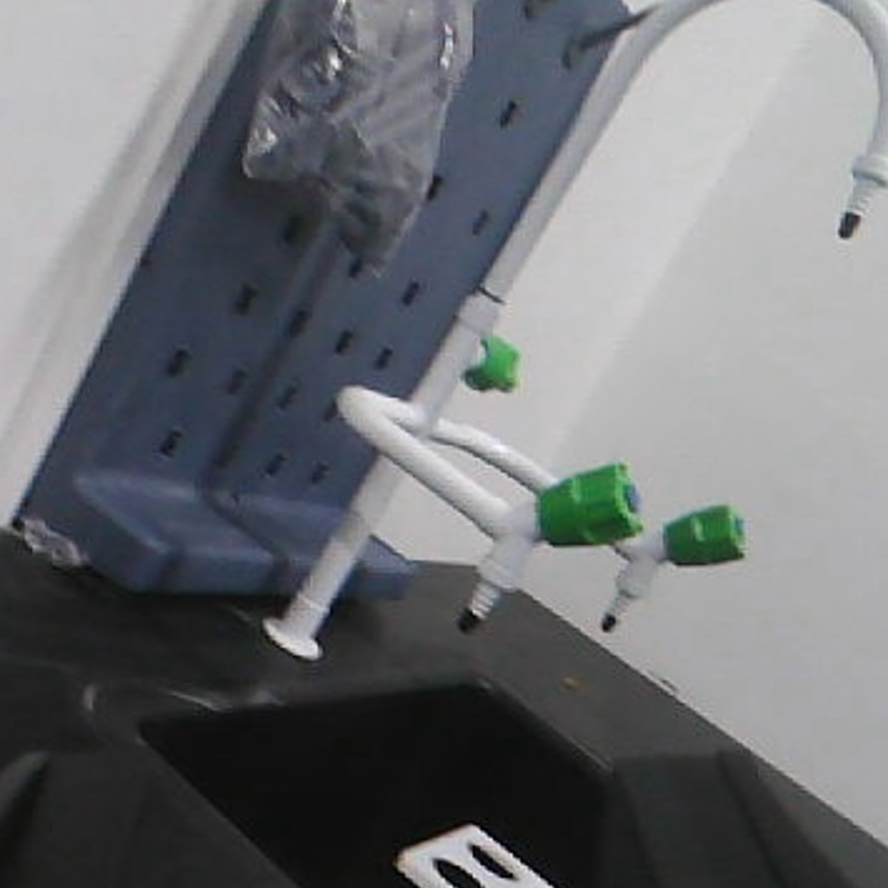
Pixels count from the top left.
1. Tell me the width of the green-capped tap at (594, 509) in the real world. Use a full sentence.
Width-wise, the green-capped tap at (594, 509) comes in at 38 mm.
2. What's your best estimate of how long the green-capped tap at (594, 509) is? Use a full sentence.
In the real world, the longest dimension of the green-capped tap at (594, 509) is about 57 mm.
